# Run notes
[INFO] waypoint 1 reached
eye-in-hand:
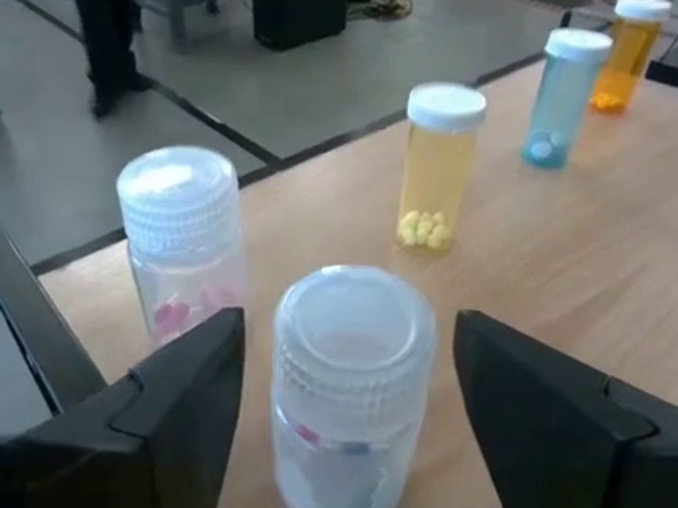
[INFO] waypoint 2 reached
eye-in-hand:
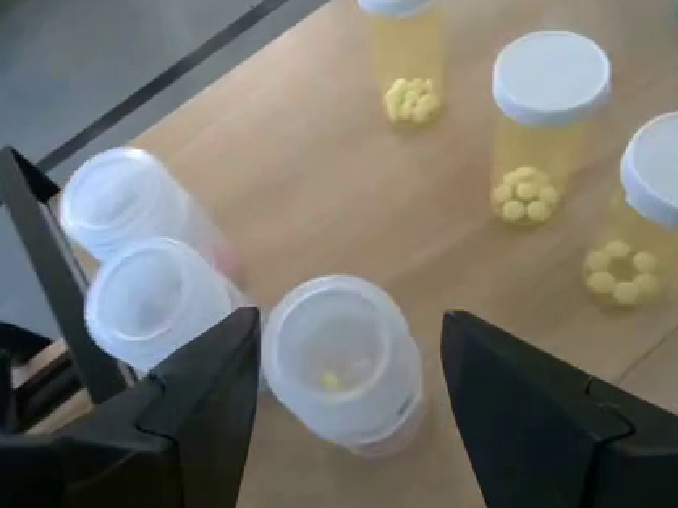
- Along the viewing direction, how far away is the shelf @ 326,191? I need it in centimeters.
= 19.6
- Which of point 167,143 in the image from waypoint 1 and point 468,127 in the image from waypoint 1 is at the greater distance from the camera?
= point 167,143 in the image from waypoint 1
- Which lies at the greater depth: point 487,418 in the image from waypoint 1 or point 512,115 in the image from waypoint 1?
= point 512,115 in the image from waypoint 1
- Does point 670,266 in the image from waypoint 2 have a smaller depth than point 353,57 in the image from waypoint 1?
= Yes
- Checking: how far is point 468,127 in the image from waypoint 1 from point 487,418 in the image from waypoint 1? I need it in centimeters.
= 11.3
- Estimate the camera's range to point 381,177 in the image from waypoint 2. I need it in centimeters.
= 19.4
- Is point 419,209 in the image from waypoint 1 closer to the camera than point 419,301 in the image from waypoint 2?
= No
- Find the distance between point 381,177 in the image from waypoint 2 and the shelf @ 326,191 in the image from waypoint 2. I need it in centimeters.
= 2.1
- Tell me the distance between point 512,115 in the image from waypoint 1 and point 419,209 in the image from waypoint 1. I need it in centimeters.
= 14.5
